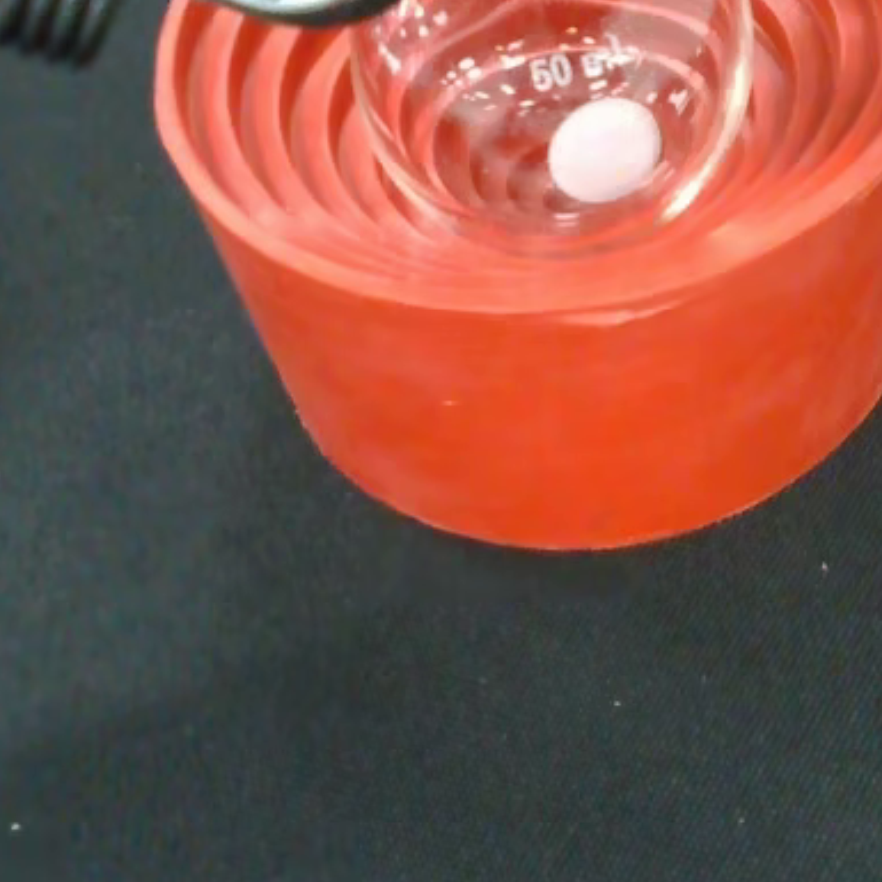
Q1. Is the small white pellet thinner than 3 centimetres across?
A1. yes

Q2. The location of the small white pellet at (601,147): how do I move the red ribbed stand at (562,342) there, using the camera's left/right, up/down and forward/back? Answer in centimeters. A rough figure will do. Count right and up and forward as positive.
A2. 0, 2, 1

